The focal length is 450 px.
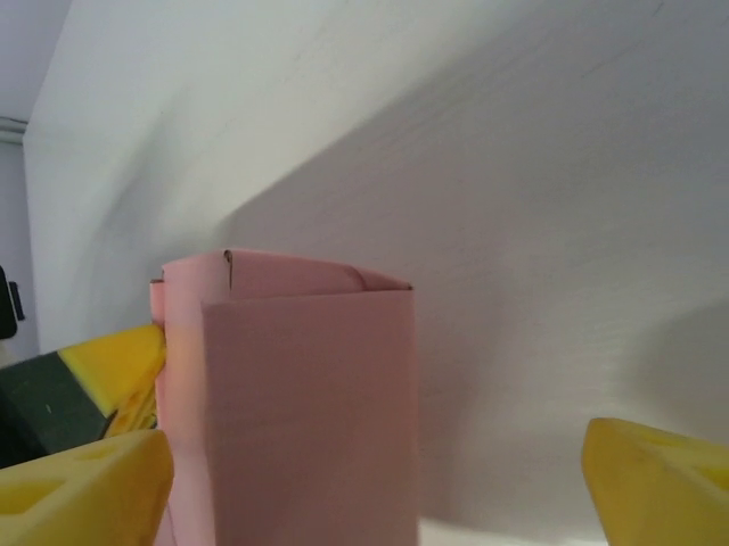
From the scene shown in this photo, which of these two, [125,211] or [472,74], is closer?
[472,74]

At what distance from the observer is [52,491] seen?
0.227 ft

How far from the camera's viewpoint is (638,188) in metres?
0.099

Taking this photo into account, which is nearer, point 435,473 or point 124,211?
point 435,473

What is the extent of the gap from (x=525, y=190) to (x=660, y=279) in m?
0.038

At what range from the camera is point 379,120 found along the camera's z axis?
0.153 m

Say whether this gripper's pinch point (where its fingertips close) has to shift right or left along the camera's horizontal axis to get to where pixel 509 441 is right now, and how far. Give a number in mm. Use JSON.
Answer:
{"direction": "right", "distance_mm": 39}

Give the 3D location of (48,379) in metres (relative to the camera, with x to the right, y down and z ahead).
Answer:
(-0.118, 0.039, 0.162)

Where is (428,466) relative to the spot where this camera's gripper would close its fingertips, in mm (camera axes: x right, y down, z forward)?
(19, 27, 48)

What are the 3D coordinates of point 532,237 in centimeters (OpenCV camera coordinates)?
(4.3, -0.9, 11.7)

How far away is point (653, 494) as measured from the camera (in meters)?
0.073

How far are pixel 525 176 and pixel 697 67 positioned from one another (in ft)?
0.134

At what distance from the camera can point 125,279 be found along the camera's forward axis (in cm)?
33.6

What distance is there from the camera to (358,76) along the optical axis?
0.522 feet

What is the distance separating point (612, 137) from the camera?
0.103 metres

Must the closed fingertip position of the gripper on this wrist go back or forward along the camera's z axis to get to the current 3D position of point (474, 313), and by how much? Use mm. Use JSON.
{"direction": "forward", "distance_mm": 36}

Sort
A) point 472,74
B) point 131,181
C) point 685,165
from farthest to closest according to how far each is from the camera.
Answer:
point 131,181 → point 472,74 → point 685,165

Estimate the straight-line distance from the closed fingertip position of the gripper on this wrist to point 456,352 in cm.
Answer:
4.9

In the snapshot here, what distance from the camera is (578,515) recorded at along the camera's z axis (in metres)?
0.110

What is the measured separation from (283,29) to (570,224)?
0.149 meters

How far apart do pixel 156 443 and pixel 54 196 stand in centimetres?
52.7

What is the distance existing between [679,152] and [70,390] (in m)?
0.200

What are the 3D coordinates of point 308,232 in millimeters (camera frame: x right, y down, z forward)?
(-24, -16, 181)

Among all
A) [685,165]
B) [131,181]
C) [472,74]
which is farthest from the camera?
[131,181]

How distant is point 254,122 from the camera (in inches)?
8.15

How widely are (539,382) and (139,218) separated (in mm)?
291

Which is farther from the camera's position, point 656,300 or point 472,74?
point 472,74
